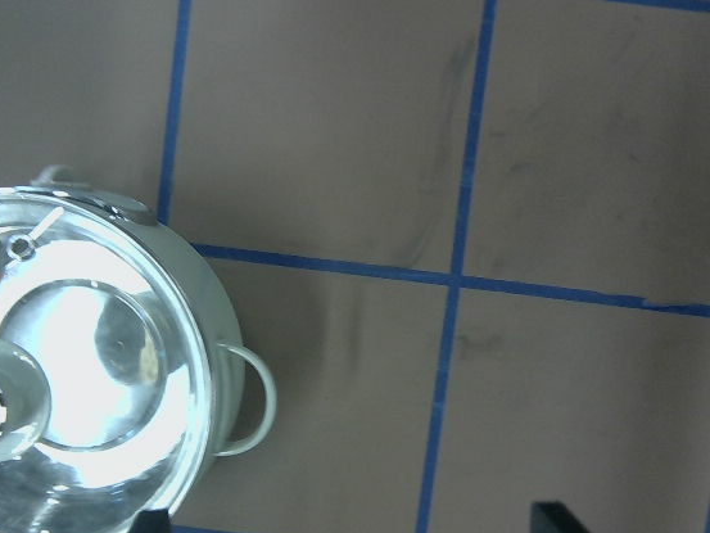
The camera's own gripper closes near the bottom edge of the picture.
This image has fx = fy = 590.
Query: What's the forward offset of the pot at <69, 356> from the fingertips along the tool axis?
Result: approximately 11.1 inches
Query: Find the left/right offset of the pot at <69, 356> relative to the tips of the gripper.
Result: 7.3 inches to the left
